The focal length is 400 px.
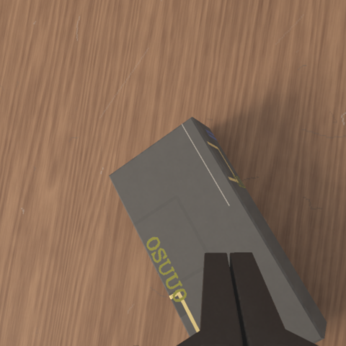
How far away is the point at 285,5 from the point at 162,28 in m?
0.061

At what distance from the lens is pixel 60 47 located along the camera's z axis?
0.746ft

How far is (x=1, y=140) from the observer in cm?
23.7

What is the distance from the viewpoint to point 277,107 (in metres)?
0.176

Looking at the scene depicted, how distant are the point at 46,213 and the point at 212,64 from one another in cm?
11.7

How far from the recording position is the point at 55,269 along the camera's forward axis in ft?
0.700

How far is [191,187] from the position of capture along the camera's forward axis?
16.2 centimetres

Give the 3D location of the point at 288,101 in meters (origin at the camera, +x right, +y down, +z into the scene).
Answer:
(0.051, -0.031, 0.175)

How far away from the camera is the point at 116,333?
0.196 metres

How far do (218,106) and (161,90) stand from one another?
1.23 inches

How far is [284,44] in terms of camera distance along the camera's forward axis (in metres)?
0.178

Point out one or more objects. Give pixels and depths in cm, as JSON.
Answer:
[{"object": "box", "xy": [201, 217], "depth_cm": 15.9}]

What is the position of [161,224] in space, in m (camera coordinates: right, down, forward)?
(-0.005, 0.021, 0.165)

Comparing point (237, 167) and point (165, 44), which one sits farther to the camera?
point (165, 44)

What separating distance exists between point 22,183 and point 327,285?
0.542 ft

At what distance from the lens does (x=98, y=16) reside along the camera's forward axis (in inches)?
8.64
